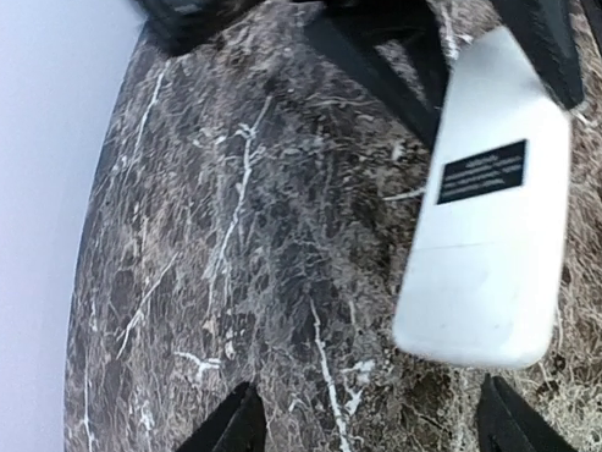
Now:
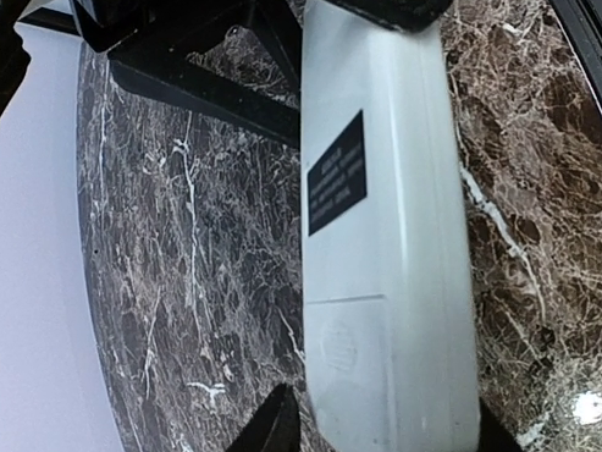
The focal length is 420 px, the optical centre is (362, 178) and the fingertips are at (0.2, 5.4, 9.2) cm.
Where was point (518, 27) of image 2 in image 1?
[588, 119]
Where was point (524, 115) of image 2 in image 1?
[578, 185]
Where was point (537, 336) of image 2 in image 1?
[551, 361]
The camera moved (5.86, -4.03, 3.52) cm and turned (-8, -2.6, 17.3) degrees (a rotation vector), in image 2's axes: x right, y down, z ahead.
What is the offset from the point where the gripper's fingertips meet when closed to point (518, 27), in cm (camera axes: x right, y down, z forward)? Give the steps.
In image 1: (588, 119)
Lens distortion: too large to triangulate
Estimated depth ≈ 20.5 cm
Right of the camera ≈ 8.4 cm
Down from the camera ≈ -8.1 cm
From the fingertips = (right, down, depth) - fingertips = (8.4, -8.1, 20.5) - (0.2, 5.4, 9.2) = (8.2, -13.5, 11.3) cm
Between the fingers? no
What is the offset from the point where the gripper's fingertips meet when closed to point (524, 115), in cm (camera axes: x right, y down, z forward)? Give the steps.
In image 1: (578, 185)
Lens distortion: too large to triangulate
Estimated depth ≈ 20.2 cm
Right of the camera ≈ 8.3 cm
Down from the camera ≈ -3.2 cm
From the fingertips = (right, down, depth) - fingertips = (8.3, -3.2, 20.2) - (0.2, 5.4, 9.2) = (8.1, -8.6, 11.0) cm
Between the fingers? no
